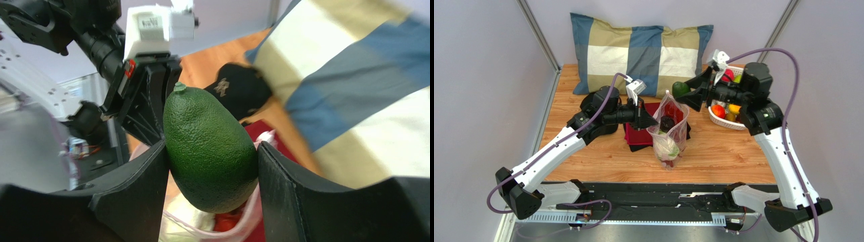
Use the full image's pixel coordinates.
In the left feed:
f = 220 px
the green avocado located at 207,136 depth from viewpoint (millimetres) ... 119
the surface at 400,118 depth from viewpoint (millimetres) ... 398
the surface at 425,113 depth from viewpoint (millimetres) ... 381
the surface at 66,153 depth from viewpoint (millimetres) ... 624
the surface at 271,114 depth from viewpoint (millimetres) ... 670
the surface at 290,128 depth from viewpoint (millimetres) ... 637
